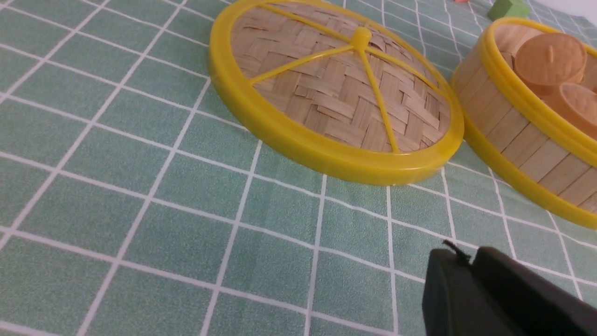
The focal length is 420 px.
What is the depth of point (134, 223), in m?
0.213
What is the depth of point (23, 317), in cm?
17.0
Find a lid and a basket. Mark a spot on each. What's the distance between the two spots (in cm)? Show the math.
Lid: pixel (344, 88), depth ≈ 30.4 cm
Basket: pixel (503, 121), depth ≈ 34.2 cm
Offset across the image ≈ 13.3 cm
Depth offset = 34.2 − 30.4 = 3.8 cm
Distance = √(offset across the image² + depth offset²) = √(13.3² + 3.8²) = 13.8 cm
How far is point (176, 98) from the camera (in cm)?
28.3
